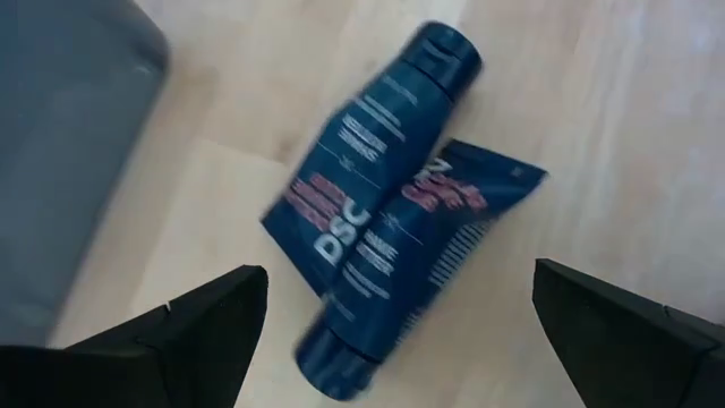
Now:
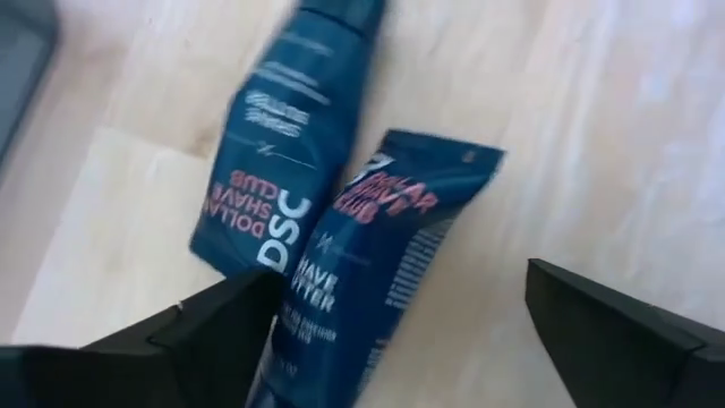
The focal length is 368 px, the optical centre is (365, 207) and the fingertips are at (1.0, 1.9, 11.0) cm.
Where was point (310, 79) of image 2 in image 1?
[395, 118]
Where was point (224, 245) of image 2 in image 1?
[292, 229]
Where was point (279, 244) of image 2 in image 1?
[335, 240]
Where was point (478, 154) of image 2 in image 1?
[524, 171]
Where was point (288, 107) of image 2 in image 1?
[372, 135]
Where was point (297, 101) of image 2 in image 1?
[380, 133]
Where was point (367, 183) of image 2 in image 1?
[429, 179]
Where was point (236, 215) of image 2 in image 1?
[307, 208]
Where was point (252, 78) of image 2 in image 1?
[350, 104]
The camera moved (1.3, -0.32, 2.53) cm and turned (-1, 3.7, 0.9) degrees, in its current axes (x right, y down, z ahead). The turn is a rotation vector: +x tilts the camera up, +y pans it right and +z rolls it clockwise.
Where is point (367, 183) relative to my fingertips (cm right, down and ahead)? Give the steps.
In image 1: (429, 179)
Lens distortion: small
Without the rotation = (429, 179) rotated by (1, -3.7, -0.9) degrees = (404, 172)
Parallax in x = 404 - 367 = 37 px
Pixels from centre = 404 - 365 = 39 px
Depth = (focal length × move right - pixels from centre × move ahead) / parallax = (368 × 1.3 - 39 × 2.53) / 37 = (478.4 - 98.67) / 37 = 379.73 / 37 = 10.3 cm
Right of the camera = (x - centre x) × depth / focal length = (367 - 365) × 10.3 / 368 = 0.1 cm
Down from the camera = (y - centre y) × depth / focal length = (183 - 207) × 10.3 / 368 = -0.7 cm
Offset = (right, down, depth) - fingertips = (0.1, -0.7, 10.3) - (1.0, 1.9, 11.0) = (-0.9, -2.6, -0.7) cm
Would the fingertips close on that exact spot? no
